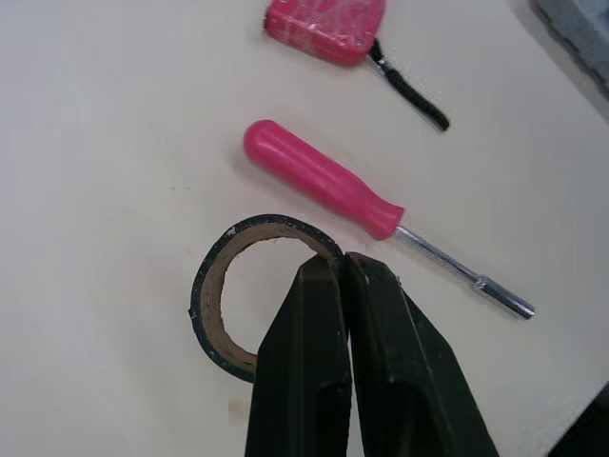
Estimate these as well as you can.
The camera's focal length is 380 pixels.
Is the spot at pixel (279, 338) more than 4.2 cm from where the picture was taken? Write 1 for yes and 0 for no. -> 1
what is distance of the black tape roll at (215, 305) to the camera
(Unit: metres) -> 0.095
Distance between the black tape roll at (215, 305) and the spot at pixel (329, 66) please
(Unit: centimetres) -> 16.6
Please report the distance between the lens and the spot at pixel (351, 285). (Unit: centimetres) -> 8.3
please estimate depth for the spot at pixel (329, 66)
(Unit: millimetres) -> 212
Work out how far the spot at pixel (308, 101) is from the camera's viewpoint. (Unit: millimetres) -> 206
